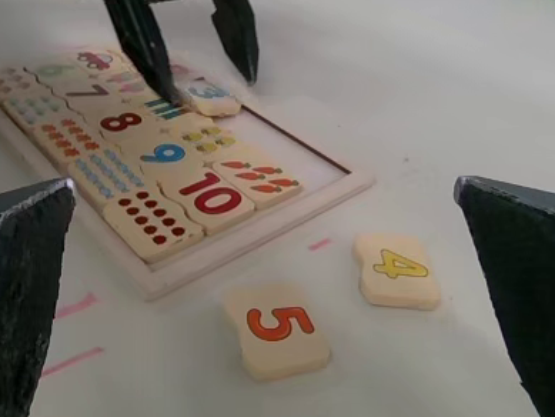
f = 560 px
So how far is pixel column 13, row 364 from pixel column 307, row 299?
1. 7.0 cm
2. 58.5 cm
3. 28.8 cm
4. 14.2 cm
4.
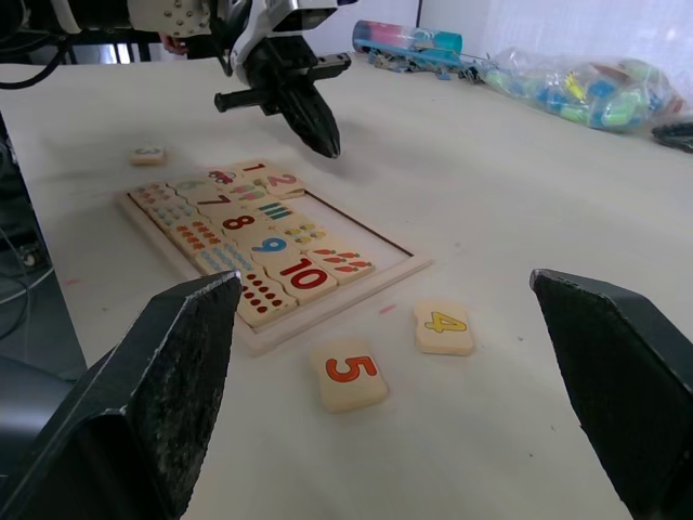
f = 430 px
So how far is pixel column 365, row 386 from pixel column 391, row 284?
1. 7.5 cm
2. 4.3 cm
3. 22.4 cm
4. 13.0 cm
1.
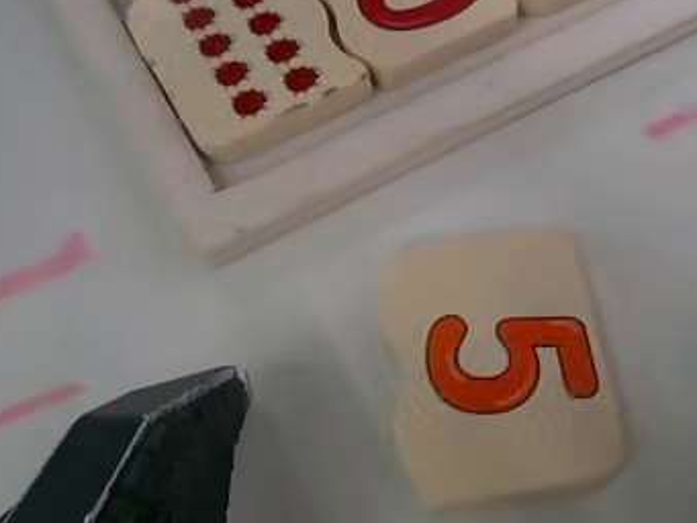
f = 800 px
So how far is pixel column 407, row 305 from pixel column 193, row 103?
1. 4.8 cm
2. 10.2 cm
1.
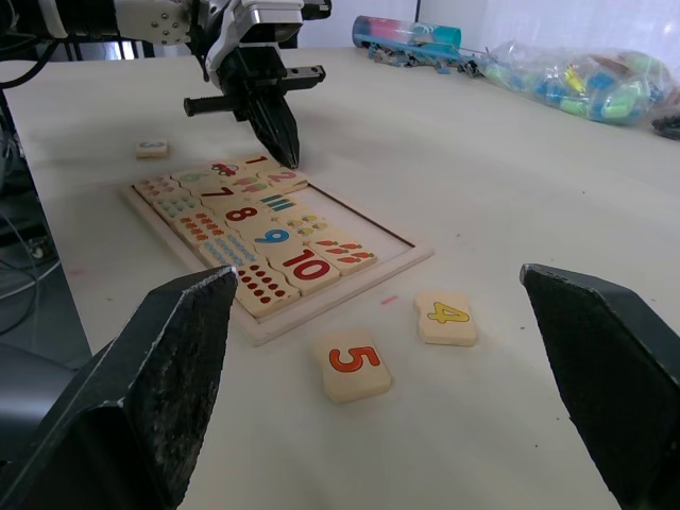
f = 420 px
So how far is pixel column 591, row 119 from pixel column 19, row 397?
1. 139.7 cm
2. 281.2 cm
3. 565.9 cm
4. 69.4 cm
4.
